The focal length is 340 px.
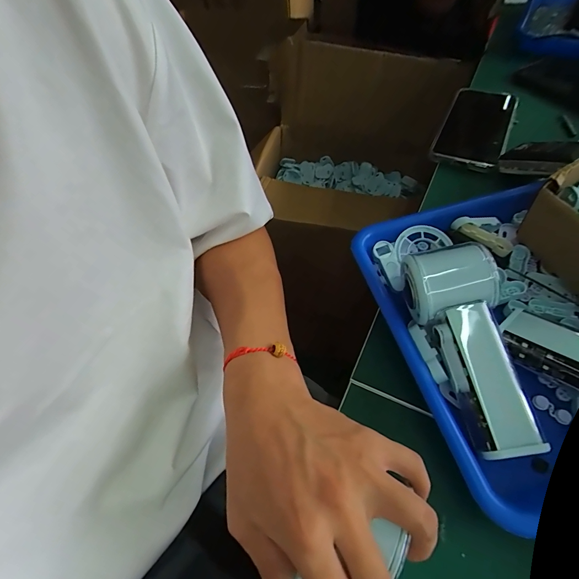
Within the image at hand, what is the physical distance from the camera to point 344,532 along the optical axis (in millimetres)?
156

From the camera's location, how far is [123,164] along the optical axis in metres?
0.175

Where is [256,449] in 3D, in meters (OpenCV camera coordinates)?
(-0.017, 0.084, 0.180)

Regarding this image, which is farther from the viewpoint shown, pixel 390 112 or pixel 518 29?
pixel 390 112

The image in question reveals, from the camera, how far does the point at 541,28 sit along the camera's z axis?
0.545 meters

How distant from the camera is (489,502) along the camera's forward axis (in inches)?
7.83

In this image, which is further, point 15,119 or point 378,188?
point 378,188

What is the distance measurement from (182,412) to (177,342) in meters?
0.052

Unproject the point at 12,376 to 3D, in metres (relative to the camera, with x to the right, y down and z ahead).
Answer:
(-0.134, 0.042, 0.165)

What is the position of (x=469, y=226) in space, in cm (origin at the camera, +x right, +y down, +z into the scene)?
(16.8, -5.9, 31.7)

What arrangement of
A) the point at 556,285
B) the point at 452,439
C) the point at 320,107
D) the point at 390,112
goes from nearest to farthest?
the point at 452,439 < the point at 556,285 < the point at 390,112 < the point at 320,107

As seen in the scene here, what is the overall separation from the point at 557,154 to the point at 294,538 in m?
0.391

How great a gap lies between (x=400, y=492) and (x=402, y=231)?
223mm

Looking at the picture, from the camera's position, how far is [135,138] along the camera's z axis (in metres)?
0.174

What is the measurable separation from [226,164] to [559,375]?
0.282 m

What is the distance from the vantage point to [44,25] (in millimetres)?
138

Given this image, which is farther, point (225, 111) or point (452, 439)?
point (225, 111)

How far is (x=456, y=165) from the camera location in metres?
0.396

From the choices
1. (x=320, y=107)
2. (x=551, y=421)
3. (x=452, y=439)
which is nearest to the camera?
(x=452, y=439)

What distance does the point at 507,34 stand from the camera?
0.571 meters

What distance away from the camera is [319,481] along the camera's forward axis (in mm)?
164

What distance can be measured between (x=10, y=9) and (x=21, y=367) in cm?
15.3

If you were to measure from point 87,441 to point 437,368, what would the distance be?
0.793ft
